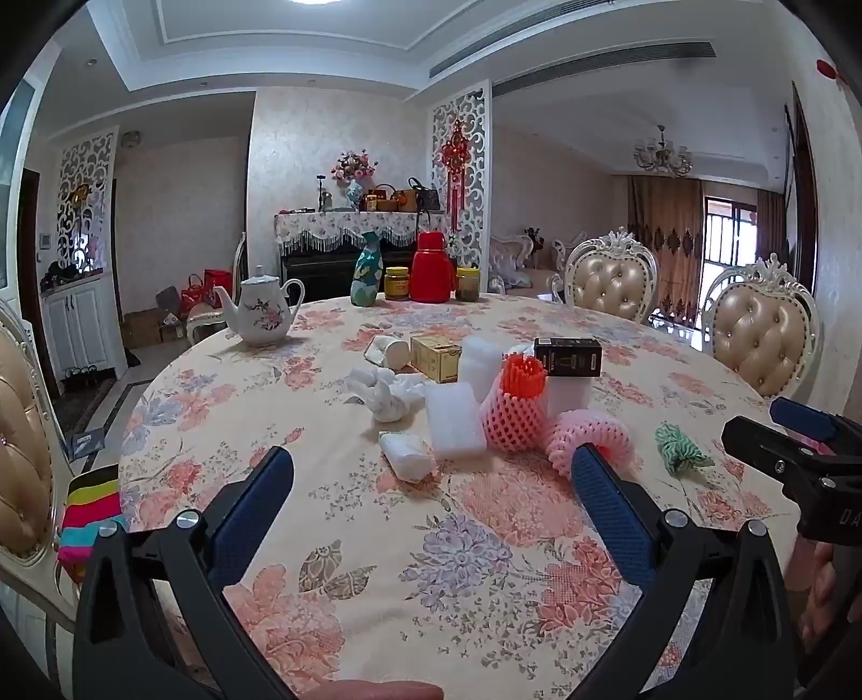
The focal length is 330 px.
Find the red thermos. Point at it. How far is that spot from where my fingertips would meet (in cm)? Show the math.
Where the fingertips would meet: at (433, 442), depth ≈ 13.1 cm
Red thermos: at (431, 266), depth ≈ 106.2 cm
Forward = object depth − fingertip depth = 106.2 − 13.1 = 93.1 cm
Right of the fingertips ≈ -0.9 cm
Down from the fingertips ≈ -32.9 cm
Distance = √(forward² + right² + down²) = √(93.1² + (-0.9)² + (-32.9)²) = 98.7 cm
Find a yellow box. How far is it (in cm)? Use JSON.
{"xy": [435, 356], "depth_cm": 50.6}
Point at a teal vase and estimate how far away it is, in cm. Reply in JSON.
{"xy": [365, 268], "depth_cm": 100.0}
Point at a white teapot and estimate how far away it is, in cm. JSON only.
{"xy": [263, 312], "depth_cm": 61.7}
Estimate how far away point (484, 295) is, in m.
1.253
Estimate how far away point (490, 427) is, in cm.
34.1
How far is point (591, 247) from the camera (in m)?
1.546
